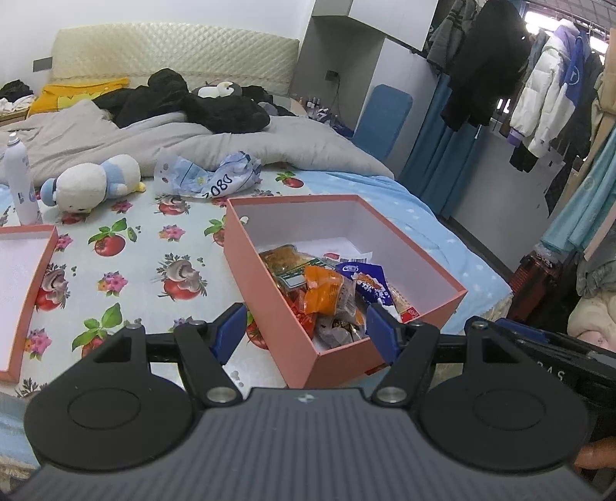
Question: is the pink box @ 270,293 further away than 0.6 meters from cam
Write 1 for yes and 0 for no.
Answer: 0

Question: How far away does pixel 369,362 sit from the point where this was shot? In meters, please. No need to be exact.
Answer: 0.36 meters.

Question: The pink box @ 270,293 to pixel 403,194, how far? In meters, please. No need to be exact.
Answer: 0.82 meters.

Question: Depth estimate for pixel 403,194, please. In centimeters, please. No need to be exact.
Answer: 103 centimeters.

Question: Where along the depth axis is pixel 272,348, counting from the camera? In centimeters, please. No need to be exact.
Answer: 38 centimeters.

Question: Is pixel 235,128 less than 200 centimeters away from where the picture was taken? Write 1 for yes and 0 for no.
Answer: 1

